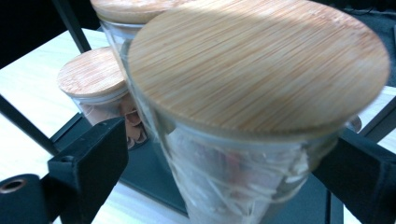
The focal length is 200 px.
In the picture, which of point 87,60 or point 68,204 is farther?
point 87,60

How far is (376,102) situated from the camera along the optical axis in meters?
0.261

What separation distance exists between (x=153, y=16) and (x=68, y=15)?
0.172 metres

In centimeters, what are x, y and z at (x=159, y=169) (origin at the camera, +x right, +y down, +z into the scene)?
(-3.8, 5.7, 20.1)

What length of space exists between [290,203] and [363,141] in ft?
0.417

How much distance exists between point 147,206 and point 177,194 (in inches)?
1.45

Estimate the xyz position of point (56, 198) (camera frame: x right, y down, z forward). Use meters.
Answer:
(-0.042, 0.026, 0.060)

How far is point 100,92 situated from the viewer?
0.153m

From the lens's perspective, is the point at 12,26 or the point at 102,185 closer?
the point at 102,185

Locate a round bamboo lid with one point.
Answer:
(256,61)

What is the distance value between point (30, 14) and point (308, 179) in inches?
45.43

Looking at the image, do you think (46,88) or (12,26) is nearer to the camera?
(46,88)

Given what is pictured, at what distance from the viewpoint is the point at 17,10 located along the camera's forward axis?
0.813 meters

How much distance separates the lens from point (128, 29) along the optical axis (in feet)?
0.292

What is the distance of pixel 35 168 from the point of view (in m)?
0.230

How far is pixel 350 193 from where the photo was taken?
67mm

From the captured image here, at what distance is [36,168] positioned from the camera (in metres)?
0.230

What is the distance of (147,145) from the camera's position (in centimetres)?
22.0
